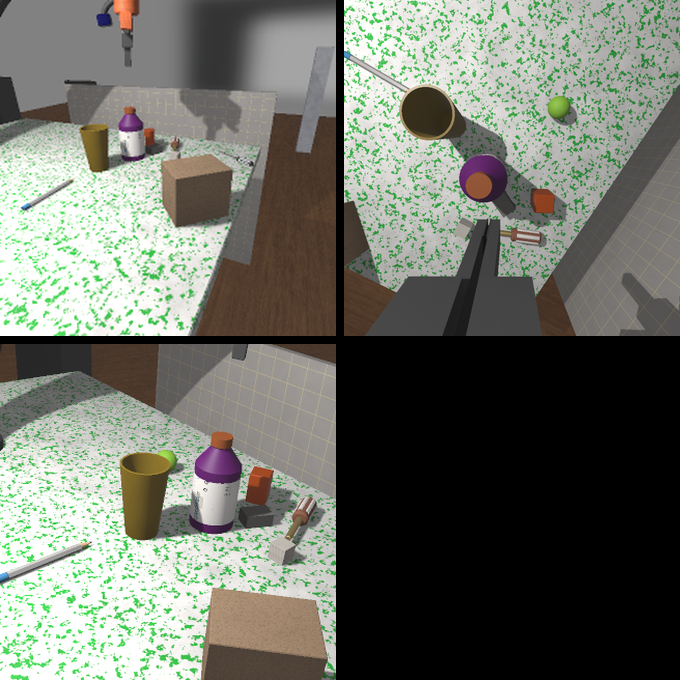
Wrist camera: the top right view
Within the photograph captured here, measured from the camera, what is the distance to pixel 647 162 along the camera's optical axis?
0.66m

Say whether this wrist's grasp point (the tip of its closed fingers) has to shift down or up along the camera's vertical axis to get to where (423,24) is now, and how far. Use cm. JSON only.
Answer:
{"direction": "up", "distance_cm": 29.0}

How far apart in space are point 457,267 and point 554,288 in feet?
3.77

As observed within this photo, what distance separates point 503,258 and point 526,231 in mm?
83

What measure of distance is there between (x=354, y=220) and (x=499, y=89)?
37.1 centimetres

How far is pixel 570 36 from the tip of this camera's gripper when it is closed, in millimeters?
375

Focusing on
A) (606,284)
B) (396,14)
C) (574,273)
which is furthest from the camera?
(574,273)

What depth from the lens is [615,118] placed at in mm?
331

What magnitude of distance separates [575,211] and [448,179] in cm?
26.6

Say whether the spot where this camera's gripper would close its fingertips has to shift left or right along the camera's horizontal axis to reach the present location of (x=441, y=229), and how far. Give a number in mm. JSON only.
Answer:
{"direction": "left", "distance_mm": 131}

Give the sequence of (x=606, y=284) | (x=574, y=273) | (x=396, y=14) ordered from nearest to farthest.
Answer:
(x=396, y=14), (x=606, y=284), (x=574, y=273)

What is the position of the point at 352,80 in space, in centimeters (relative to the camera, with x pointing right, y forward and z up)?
(-28.9, 30.2, 15.8)

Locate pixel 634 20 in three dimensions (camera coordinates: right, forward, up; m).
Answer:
(0.229, 0.312, 0.275)

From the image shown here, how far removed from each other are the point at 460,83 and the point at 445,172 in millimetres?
170

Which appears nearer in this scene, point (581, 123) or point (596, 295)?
point (581, 123)

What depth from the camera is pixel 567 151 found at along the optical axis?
334 millimetres

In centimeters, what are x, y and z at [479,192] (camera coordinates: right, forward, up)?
(-3.8, 19.2, -2.8)

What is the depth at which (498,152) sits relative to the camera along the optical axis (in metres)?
0.33

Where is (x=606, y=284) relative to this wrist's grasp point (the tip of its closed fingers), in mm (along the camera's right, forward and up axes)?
(317, 448, -341)

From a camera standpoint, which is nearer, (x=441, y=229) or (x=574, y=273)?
(x=441, y=229)

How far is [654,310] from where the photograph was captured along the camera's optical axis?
40.3cm

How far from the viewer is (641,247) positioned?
0.51 meters

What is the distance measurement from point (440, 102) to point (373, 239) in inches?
12.06

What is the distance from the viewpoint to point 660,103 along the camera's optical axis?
1.088ft

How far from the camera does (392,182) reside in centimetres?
32.5

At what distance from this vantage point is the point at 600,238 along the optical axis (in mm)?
663

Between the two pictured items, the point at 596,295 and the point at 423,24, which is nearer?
the point at 423,24
